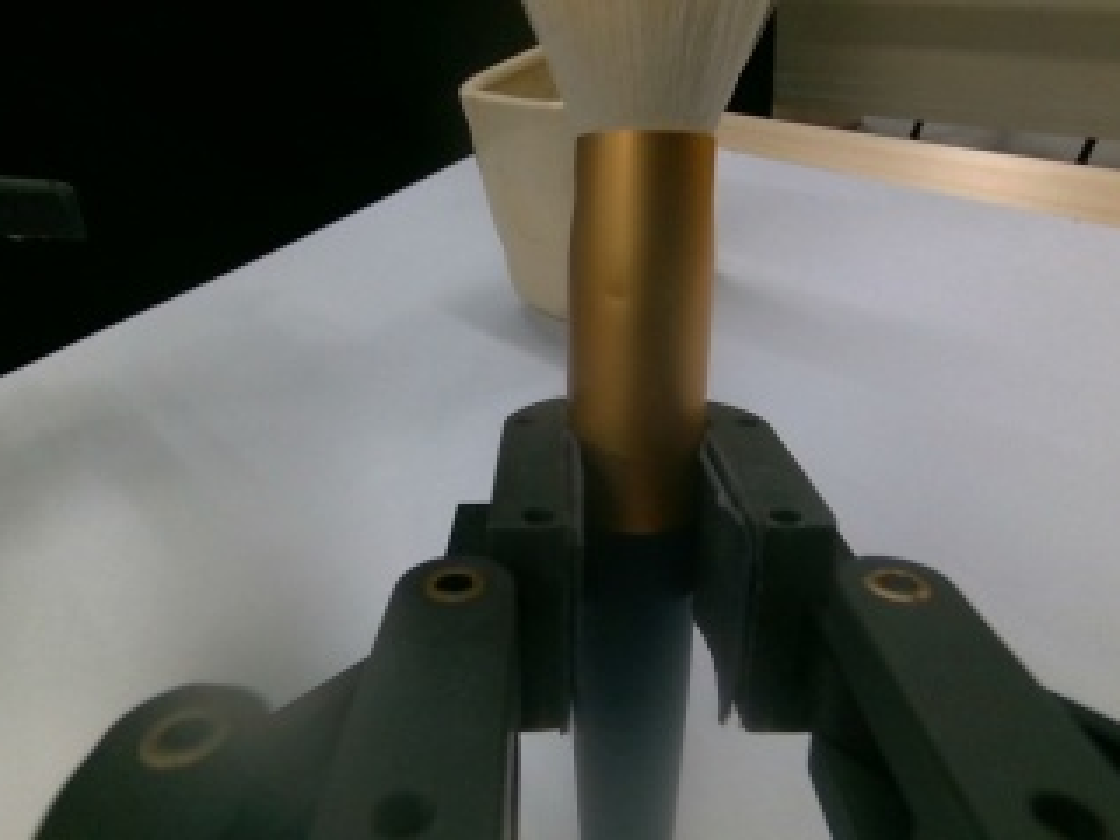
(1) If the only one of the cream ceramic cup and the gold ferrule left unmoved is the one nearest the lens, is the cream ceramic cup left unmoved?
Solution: No
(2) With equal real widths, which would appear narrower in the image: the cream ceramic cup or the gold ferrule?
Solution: The cream ceramic cup
